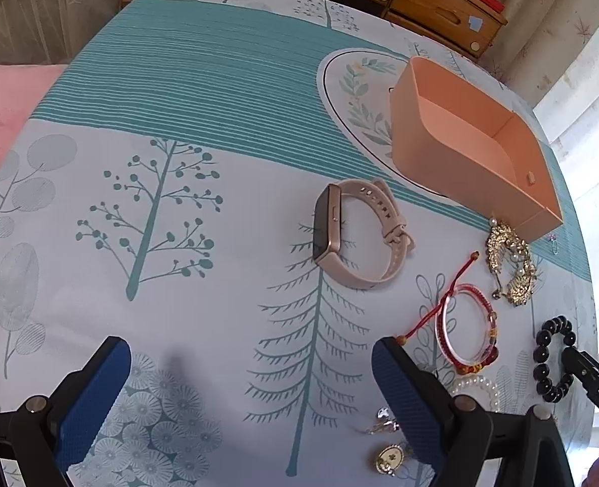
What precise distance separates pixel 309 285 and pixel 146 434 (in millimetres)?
116

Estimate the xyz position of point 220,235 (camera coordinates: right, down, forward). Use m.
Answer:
(-0.042, -0.004, 0.163)

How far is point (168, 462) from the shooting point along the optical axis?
111 millimetres

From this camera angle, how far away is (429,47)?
35.6 cm

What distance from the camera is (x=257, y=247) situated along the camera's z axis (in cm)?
16.6

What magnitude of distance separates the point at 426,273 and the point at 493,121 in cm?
21.5

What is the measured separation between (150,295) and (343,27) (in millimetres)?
354

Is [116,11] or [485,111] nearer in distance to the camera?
[485,111]

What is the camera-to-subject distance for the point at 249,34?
249mm

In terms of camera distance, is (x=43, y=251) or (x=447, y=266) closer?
(x=43, y=251)

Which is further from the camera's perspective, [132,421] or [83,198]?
[83,198]

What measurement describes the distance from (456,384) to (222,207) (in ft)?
0.607

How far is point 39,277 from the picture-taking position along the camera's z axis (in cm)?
12.4

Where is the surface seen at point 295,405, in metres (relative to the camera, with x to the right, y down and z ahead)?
(0.000, 0.080, 0.139)

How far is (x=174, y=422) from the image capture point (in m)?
0.120

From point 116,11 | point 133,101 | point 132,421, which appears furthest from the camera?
point 116,11

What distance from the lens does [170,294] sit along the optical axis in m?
0.144

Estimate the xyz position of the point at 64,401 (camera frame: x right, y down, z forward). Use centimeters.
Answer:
(-6.2, 4.4, 5.8)

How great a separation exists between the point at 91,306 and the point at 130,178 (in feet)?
0.260

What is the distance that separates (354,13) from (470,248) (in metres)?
0.342

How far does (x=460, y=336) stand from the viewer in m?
0.182

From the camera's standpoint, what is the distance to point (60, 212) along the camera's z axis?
0.140m

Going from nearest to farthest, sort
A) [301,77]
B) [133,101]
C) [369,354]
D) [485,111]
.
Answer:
[369,354] < [133,101] < [301,77] < [485,111]
